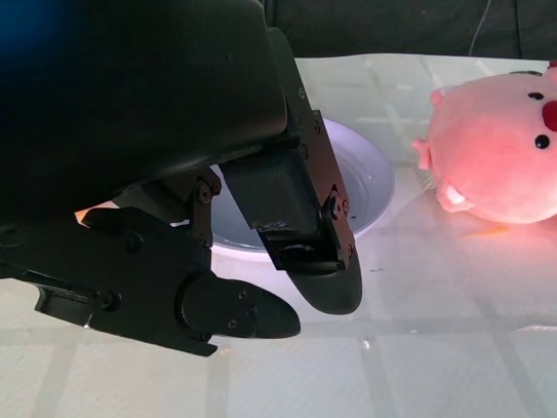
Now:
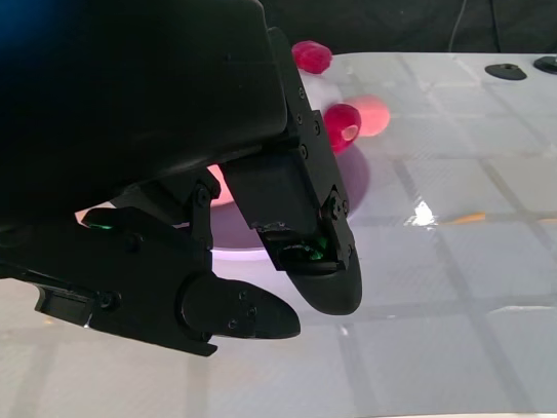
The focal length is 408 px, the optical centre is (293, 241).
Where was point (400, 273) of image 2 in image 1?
[422, 287]
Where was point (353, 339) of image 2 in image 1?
[375, 353]
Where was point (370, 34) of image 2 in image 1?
[390, 34]
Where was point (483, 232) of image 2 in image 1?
[506, 247]
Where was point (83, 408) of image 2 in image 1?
[103, 413]
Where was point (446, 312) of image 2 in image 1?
[468, 329]
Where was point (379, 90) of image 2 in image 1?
[400, 94]
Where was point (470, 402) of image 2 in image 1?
out of view
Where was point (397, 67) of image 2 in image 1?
[419, 70]
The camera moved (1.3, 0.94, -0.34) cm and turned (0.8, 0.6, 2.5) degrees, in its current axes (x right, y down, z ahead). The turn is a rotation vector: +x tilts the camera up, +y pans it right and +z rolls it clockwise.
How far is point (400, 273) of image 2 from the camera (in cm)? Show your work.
In image 1: (422, 287)
Lens distortion: small
With the camera's turn undone = (422, 287) rotated by (-0.8, -0.6, -2.5) degrees = (420, 287)
Disparity in x = 420 − 400 = 20 px
Pixels from centre = 420 − 293 = 127 px
Depth = (focal length × move right − pixels from centre × move ahead) / disparity = (408 × 1.3 − 127 × (-0.34)) / 20 = (530.4 − (-43.18)) / 20 = 573.58 / 20 = 28.7 cm
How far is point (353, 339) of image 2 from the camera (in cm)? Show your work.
In image 1: (375, 353)
Lens distortion: small
With the camera's turn undone = (375, 353) rotated by (-0.8, -0.6, -2.5) degrees = (376, 355)
Disparity in x = 376 − 353 = 23 px
Pixels from centre = 376 − 293 = 83 px
Depth = (focal length × move right − pixels from centre × move ahead) / disparity = (408 × 1.3 − 83 × (-0.34)) / 23 = (530.4 − (-28.22)) / 23 = 558.62 / 23 = 24.3 cm
